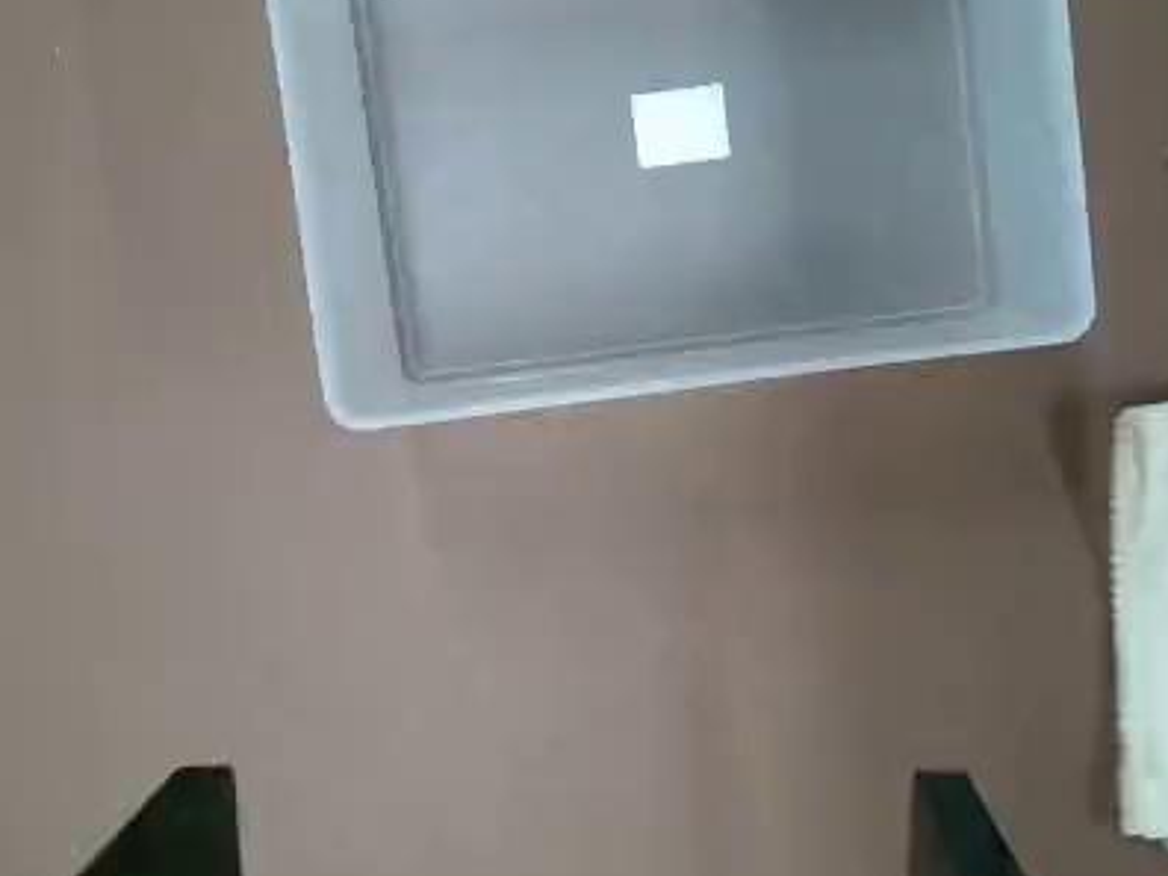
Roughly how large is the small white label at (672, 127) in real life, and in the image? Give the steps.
Real span ~ 4.5 cm
Edges: (635, 132), (726, 120)
Apparent span = sqrt((726 - 635)**2 + (132 - 120)**2) = 92 px
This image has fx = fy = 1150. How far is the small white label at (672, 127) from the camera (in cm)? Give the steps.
Distance = focal length * real span / apparent span = 1150 * 4.5 / 92 = 56.2 cm
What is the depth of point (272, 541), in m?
0.585
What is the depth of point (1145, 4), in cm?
55.9
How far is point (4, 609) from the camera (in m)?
0.589
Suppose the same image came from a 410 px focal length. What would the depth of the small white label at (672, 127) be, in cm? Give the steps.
Distance = focal length * real span / apparent span = 410 * 4.5 / 92 = 20.1 cm
